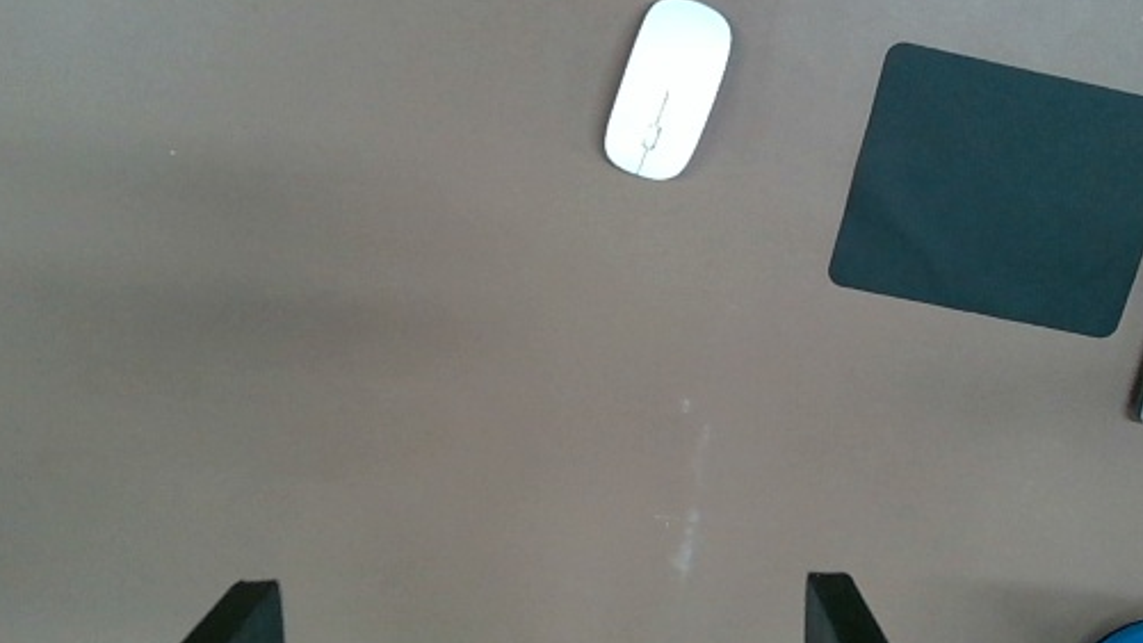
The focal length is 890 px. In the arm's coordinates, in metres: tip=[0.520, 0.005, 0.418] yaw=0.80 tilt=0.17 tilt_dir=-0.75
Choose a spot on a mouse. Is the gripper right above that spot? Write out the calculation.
Mouse: pixel (681, 49)
Spot straight below the gripper: (586, 190)
Offset right in the image ≈ 0.060 m
Offset up in the image ≈ 0.089 m
Image right, in the arm's axes = (cos(yaw), sin(yaw)) = (cos(0.80), sin(0.80)) = (0.697, 0.717)
Image up, in the arm's axes = (-sin(yaw), cos(yaw)) = (-0.717, 0.697)
Move = offset right * image right + offset up * image up = 0.060 * (0.697, 0.717) + 0.089 * (-0.717, 0.697) = (-0.022, 0.105) m
Target = tip + move = (0.520, 0.005) + (-0.022, 0.105) = (0.498, 0.110) m
Length of the move = sqrt((-0.022)^2 + 0.105^2) = 0.107 m
Lined up (within 0.02 m)? 0.107 >= 0.02, so no
